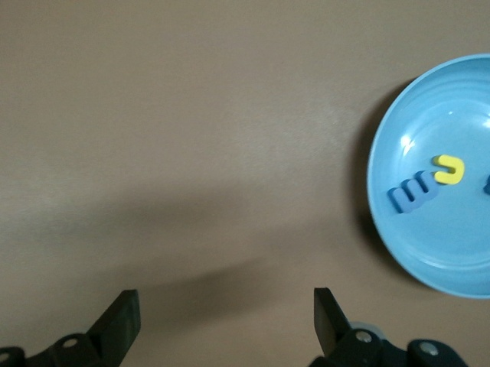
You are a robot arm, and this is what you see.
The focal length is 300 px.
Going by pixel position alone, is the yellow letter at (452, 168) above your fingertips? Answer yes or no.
Yes.
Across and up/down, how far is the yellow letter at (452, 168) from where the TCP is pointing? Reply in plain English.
Lining the jaws up with the yellow letter at (452, 168) requires a translation of 18.5 cm to the right and 6.3 cm up.
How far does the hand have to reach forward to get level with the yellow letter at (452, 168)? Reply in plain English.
Counting only the direction the gripper points, the yellow letter at (452, 168) is ahead of the jaw tips by 9.1 cm.
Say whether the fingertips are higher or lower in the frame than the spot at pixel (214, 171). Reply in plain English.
In the frame, the fingertips appear lower than the spot at pixel (214, 171).
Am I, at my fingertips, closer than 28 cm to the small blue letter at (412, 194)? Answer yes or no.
Yes
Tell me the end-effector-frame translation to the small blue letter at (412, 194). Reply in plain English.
The TCP reaches the small blue letter at (412, 194) after a tool-frame translation of 15.0 cm to the right, 4.2 cm up and 8.7 cm forward.
